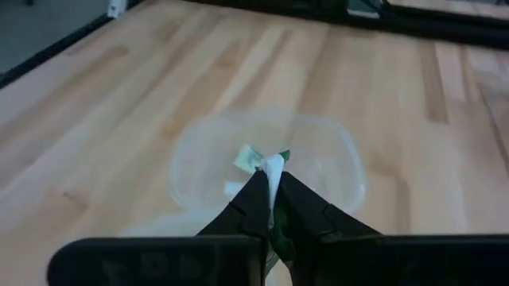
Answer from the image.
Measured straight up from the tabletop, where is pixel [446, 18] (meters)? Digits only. 0.019
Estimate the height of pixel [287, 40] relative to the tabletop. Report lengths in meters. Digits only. 0.000
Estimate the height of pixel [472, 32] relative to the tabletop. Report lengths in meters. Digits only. 0.017
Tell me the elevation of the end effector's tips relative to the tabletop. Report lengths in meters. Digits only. 0.113
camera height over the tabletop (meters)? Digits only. 0.208
